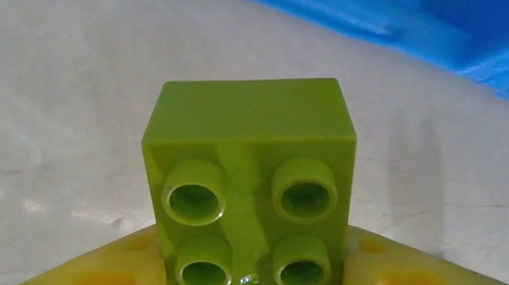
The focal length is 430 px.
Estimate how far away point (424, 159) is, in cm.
23.1
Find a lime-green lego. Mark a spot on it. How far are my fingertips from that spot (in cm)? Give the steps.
Where the fingertips would meet: at (255, 251), depth ≈ 9.3 cm
Lime-green lego: at (250, 159), depth ≈ 6.2 cm
Forward = object depth - fingertip depth = 6.2 - 9.3 = -3.1 cm
Right of the fingertips ≈ -0.1 cm
Down from the fingertips ≈ -2.5 cm
Straight-line distance = √(forward² + right² + down²) = √((-3.1)² + (-0.1)² + (-2.5)²) = 4.0 cm
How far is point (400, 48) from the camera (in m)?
0.151
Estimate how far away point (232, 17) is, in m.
0.188
